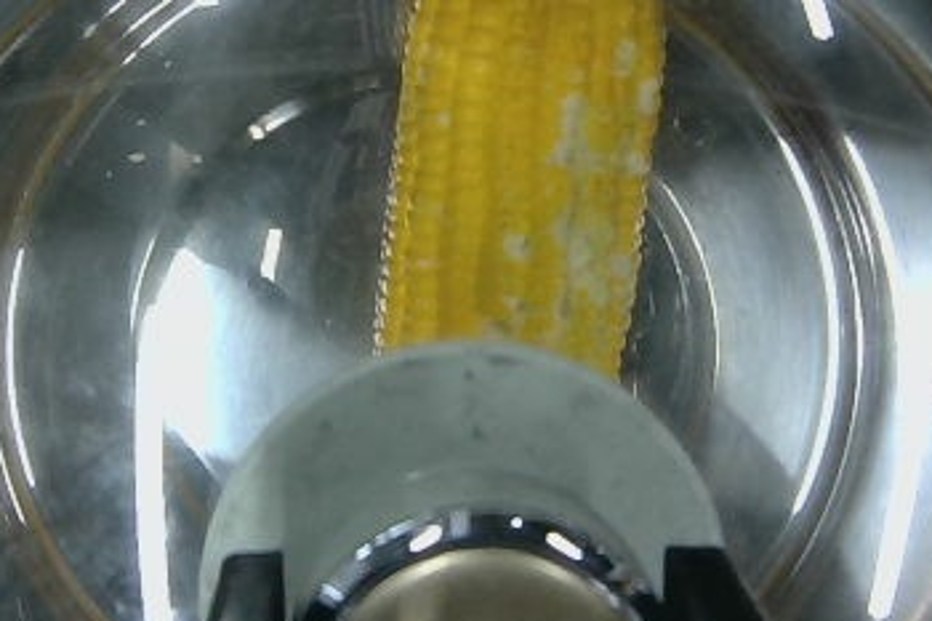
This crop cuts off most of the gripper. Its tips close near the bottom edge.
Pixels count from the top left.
What's the spacing between the jaw tips and the corn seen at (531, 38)?
Answer: It measures 10.8 cm.
Before grasping the lid, what lateral and vertical alignment move is needed?
Answer: Just 8.3 cm left and 3.4 cm up.
Looking down the gripper's axis, how far ahead of the tips is the lid?
Answer: Something like 11.2 cm.
